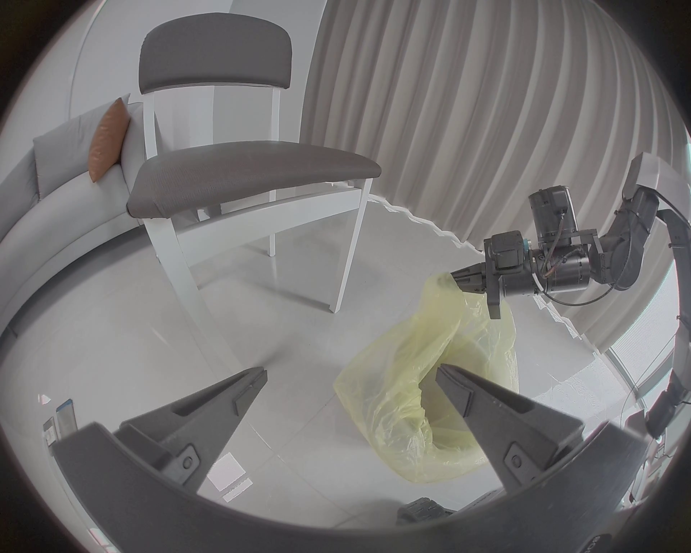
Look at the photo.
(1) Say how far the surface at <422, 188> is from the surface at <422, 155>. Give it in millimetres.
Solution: 237 millimetres
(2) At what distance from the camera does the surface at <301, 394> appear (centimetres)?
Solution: 38.8 centimetres
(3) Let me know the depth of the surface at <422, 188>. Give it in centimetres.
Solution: 113.4 centimetres
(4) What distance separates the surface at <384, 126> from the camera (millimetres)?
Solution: 1083 millimetres
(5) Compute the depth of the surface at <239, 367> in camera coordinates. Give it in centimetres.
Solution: 32.7 centimetres
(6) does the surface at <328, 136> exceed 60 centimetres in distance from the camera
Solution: Yes
